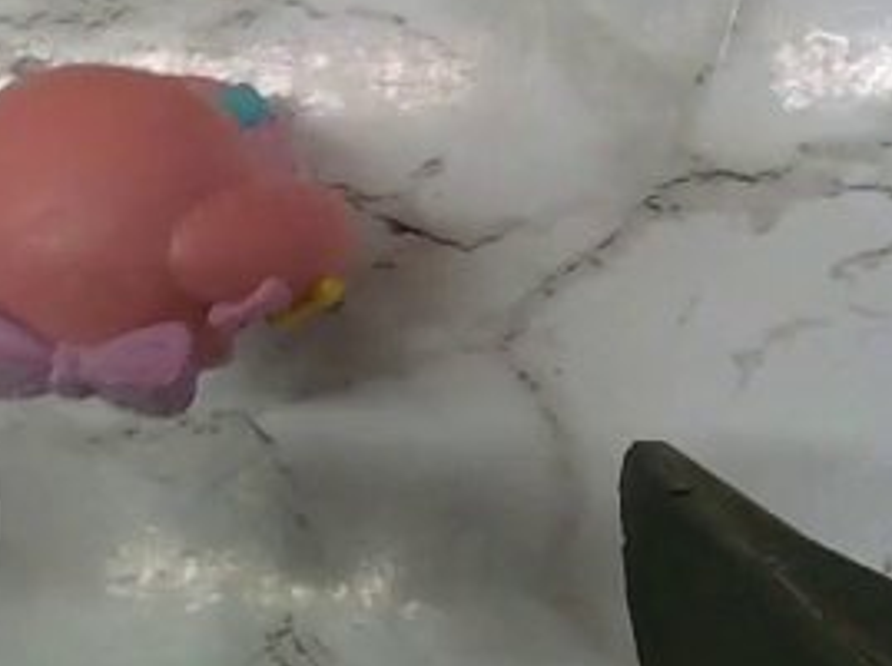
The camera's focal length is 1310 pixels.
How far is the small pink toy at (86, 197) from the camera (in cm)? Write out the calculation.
Physical size: about 4.1 cm
Edges: (9, 86), (204, 366)
Apparent size = sqrt((204 - 9)^2 + (366 - 86)^2) = 341 px
Distance = focal length * physical size / apparent size = 1310 * 4.1 / 341 = 15.8 cm
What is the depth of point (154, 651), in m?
0.208
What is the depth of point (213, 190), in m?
0.148
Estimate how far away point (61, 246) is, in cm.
14.4
